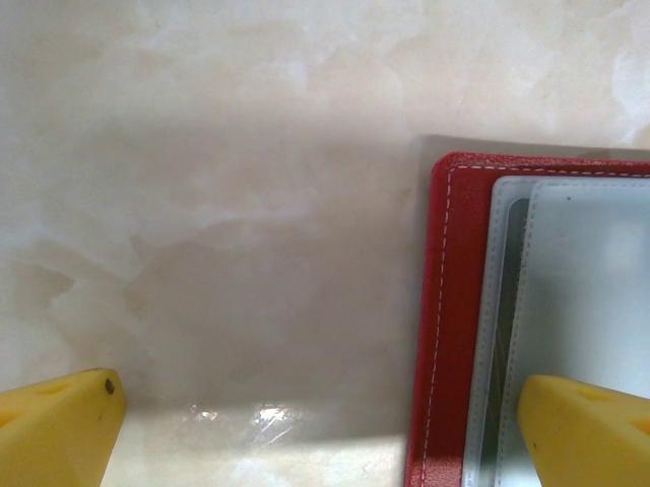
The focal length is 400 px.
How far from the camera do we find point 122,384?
96 mm

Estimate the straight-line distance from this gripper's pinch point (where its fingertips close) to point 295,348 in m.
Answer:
0.012

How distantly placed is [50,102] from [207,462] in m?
0.092

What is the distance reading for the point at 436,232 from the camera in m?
0.091

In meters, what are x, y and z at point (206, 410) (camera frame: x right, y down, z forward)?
(-0.028, 0.040, 0.098)

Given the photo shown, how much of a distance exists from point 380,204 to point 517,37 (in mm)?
49

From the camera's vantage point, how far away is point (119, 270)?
0.302ft

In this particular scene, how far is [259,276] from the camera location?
0.309ft

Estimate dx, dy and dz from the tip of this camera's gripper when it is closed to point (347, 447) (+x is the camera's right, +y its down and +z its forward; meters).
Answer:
(0.007, 0.017, 0.008)

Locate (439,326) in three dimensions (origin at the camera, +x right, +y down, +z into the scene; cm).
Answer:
(2.8, 1.9, 9.3)

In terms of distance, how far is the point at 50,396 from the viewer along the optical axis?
7.5 centimetres

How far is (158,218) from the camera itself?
0.091m

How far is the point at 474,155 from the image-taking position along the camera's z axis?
0.299ft

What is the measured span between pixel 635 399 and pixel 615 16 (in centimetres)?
8.4

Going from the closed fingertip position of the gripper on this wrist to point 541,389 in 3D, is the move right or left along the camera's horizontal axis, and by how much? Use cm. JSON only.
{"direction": "right", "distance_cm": 4.8}

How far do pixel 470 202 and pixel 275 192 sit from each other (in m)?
0.044

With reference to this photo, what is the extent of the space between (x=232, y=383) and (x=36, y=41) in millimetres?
88

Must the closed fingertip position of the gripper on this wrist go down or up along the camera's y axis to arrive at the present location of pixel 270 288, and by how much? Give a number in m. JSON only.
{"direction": "up", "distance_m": 0.024}

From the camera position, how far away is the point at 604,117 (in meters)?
0.094

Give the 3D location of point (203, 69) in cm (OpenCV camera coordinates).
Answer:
(-2.5, -3.9, 8.7)

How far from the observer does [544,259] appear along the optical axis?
0.289 ft
